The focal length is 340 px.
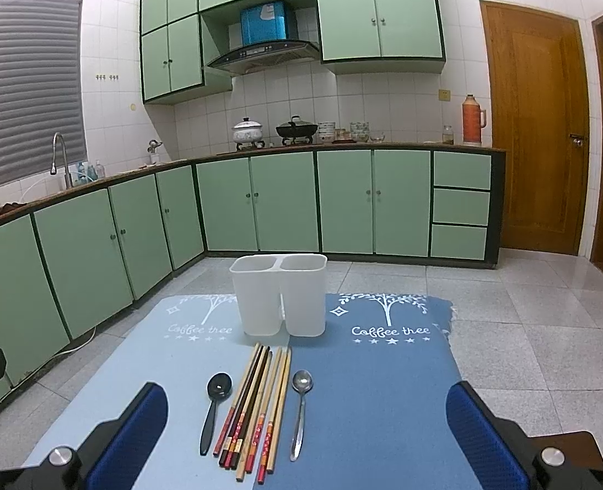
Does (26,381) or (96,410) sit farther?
(26,381)

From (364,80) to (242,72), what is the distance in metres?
0.991

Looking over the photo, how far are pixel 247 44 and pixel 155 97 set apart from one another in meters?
0.866

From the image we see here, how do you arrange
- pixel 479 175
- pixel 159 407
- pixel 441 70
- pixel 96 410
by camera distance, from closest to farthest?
pixel 159 407 → pixel 96 410 → pixel 479 175 → pixel 441 70

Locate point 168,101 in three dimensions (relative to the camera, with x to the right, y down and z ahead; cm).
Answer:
(-115.6, -130.4, 263.9)

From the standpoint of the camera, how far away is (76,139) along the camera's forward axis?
190.3cm

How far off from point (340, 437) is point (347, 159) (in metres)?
1.907

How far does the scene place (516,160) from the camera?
2.157 m

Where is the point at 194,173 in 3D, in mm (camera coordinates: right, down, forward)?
(-800, -557, 2436)

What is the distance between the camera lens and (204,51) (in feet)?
7.382

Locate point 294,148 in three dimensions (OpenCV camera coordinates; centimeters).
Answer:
(-4.6, -63.4, 215.5)

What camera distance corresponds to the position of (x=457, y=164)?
1.855 m

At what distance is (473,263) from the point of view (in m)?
2.004

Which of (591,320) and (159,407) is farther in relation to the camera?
(591,320)

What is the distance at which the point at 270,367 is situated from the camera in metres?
0.473

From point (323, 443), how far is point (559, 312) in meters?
1.732

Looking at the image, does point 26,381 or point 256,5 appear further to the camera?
point 256,5

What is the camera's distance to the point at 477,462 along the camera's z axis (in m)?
0.074

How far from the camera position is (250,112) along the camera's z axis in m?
2.705

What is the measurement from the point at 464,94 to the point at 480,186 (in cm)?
84.6

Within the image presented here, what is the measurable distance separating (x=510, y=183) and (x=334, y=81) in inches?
61.32

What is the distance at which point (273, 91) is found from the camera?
8.502 feet

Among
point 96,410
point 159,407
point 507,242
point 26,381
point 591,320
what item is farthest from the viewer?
point 507,242
